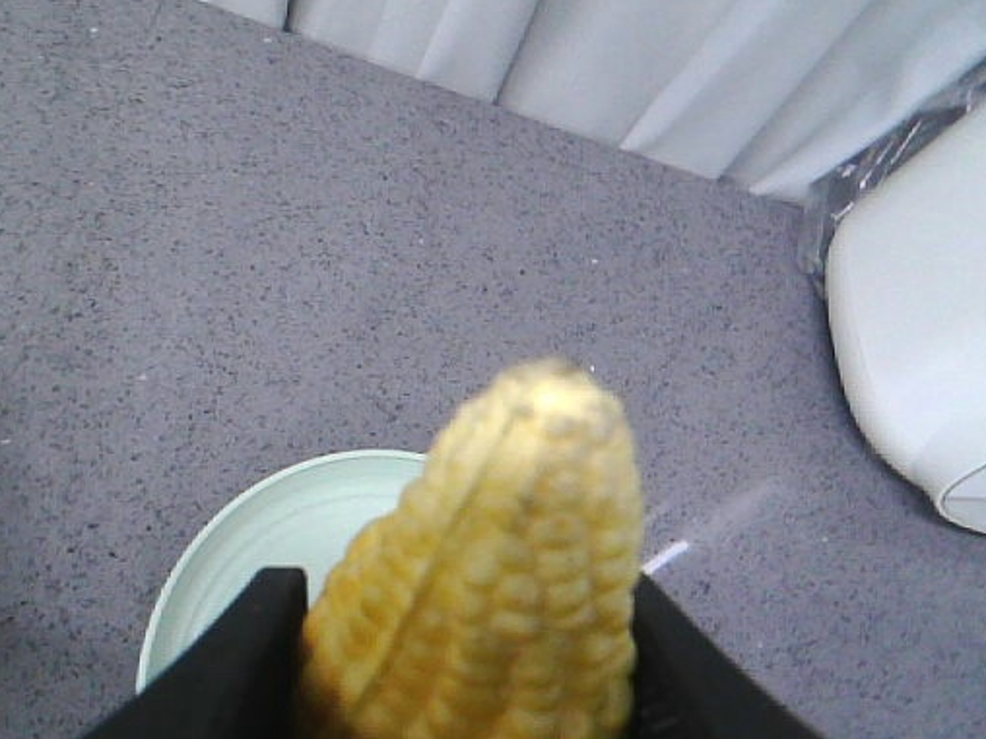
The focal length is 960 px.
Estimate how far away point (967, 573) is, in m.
0.537
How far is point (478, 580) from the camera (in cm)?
8.9
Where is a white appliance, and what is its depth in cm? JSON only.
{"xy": [950, 266], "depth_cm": 47.6}
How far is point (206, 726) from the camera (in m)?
0.081
